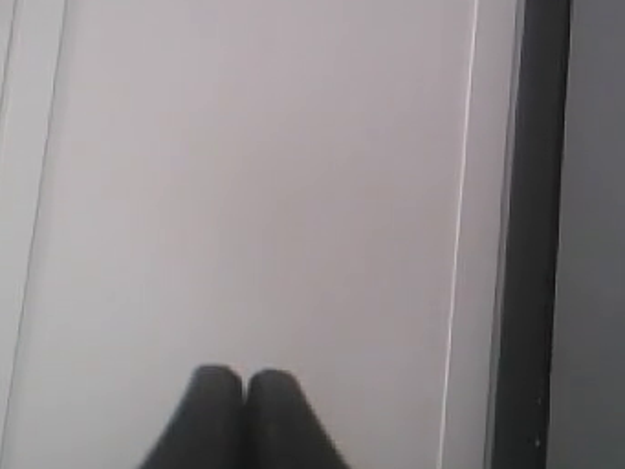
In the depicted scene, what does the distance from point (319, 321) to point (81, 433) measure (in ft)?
1.11

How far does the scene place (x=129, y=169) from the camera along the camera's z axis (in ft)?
3.87

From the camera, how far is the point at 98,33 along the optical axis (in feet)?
3.88

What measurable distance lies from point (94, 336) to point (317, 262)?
1.014 feet

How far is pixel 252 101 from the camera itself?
1.22m

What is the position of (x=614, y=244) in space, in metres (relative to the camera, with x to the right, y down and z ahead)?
(0.339, 0.010, 1.055)

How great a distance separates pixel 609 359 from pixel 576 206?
20.8 cm

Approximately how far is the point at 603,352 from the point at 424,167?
35.2cm

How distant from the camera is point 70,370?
1154 mm

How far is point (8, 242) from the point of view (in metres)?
1.15

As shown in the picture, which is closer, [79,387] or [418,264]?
[79,387]

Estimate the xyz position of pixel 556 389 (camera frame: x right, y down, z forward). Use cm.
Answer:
(29.5, 18.8, 114.3)

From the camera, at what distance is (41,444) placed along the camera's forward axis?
1.14 meters

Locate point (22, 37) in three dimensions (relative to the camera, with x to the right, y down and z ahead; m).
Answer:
(-0.383, -0.260, 1.163)

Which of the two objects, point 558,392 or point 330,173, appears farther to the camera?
point 330,173

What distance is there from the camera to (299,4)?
48.95 inches

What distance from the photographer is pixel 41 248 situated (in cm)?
115.4

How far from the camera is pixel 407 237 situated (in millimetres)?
1242

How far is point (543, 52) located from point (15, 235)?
2.447 ft

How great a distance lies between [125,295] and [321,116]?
36.0 centimetres
